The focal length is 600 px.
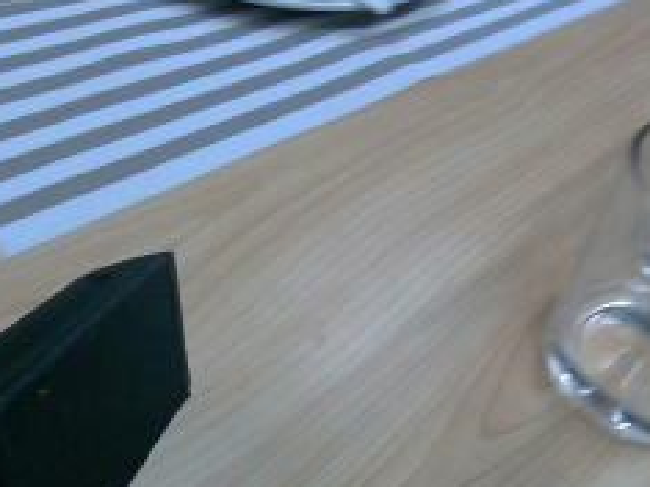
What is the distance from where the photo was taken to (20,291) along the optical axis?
212mm

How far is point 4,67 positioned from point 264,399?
0.677ft

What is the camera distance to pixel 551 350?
0.655 feet

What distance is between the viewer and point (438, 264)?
0.763ft

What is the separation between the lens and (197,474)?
17.3cm

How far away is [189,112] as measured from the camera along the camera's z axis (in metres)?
0.28

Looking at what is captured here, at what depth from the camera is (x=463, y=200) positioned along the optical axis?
259mm

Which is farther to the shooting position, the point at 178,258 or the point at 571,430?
the point at 178,258

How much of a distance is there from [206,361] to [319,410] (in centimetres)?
4.0

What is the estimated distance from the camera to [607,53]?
0.37 m

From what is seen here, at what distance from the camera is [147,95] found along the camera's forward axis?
0.29 metres

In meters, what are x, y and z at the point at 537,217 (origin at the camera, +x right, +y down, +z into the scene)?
(0.095, -0.012, 0.256)

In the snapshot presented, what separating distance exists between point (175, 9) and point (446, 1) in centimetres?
17.0

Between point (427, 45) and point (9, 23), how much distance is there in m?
0.21

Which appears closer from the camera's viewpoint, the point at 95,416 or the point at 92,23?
the point at 95,416

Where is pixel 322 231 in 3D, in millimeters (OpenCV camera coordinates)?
(0, -5, 240)

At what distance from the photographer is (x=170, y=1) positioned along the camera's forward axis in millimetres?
352

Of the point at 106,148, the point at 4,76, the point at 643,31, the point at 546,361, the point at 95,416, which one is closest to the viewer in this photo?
the point at 95,416

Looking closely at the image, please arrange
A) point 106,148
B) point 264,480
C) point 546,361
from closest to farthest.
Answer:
point 264,480 → point 546,361 → point 106,148

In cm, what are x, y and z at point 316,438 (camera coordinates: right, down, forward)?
(-0.2, 5.9, 18.1)

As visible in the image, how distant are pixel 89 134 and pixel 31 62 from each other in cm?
6.0

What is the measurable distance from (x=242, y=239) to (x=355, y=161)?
0.07 meters
